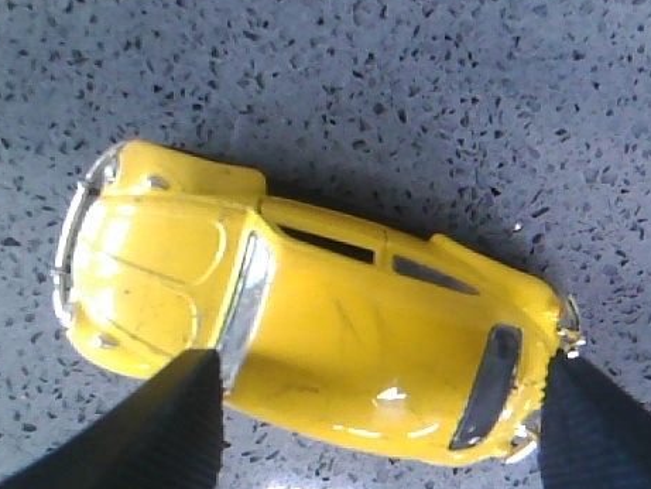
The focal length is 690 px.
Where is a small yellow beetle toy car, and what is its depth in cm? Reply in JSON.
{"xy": [367, 337], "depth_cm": 13.1}
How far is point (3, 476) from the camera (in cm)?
17.1
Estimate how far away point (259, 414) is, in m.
0.134
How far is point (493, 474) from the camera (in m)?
0.180
